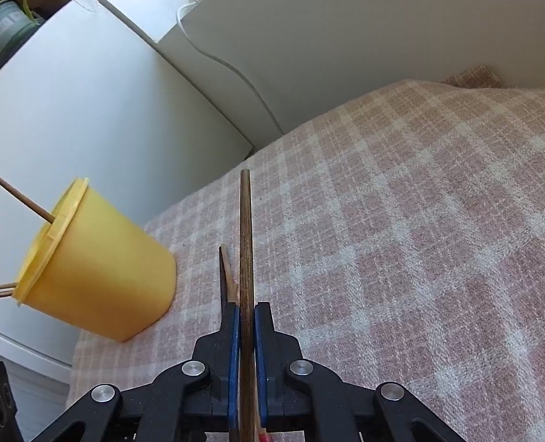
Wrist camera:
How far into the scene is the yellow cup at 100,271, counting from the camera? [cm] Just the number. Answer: 21.5
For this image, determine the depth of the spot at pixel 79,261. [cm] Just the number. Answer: 19.9
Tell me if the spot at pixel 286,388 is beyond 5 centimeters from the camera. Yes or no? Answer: yes
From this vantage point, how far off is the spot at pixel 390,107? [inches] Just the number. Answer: 9.7
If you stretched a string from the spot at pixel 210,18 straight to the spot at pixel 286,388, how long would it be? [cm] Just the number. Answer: 45.0
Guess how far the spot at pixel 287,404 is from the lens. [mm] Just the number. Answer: 66
